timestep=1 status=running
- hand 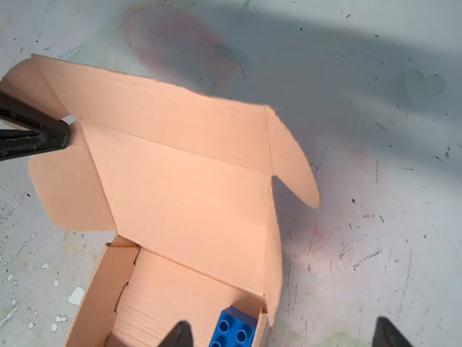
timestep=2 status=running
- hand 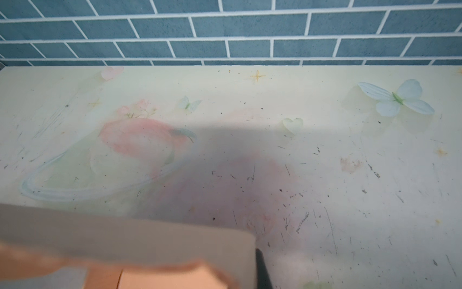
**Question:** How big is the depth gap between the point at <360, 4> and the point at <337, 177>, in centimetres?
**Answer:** About 5.2 cm.

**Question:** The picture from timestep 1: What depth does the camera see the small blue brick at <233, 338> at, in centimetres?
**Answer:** Roughly 22.5 cm.

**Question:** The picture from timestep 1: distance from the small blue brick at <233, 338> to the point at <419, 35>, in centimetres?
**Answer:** Around 29.6 cm, point to point.

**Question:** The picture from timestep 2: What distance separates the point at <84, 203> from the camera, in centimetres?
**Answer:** Roughly 28.2 cm.

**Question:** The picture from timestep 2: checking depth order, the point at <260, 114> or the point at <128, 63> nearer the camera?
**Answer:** I'd say the point at <260, 114>.

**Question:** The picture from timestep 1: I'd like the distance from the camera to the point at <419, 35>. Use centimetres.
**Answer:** Looks like 22.9 cm.

